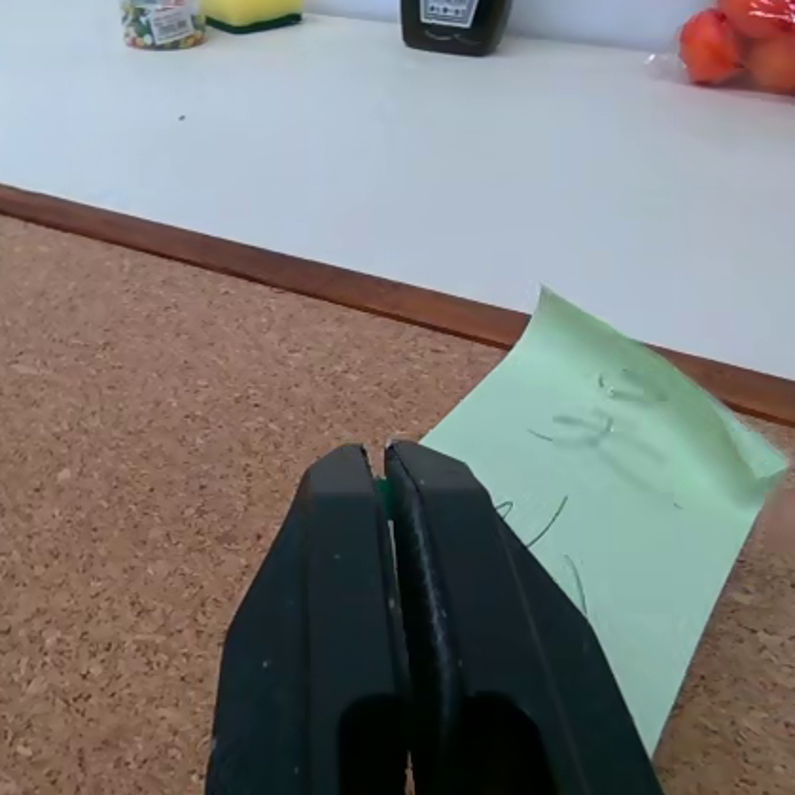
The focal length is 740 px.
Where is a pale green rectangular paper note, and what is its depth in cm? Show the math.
Position in the image: (627, 477)
Endpoints: (464, 399), (715, 600)
Apparent size = sqrt((715 - 464)^2 + (600 - 399)^2) = 322 px
Physical size ≈ 6.1 cm
Depth = focal length * physical size / apparent size = 740 * 6.1 / 322 = 14.0 cm
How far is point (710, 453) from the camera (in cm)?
14.4
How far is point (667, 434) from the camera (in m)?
0.147
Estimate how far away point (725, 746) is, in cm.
12.0
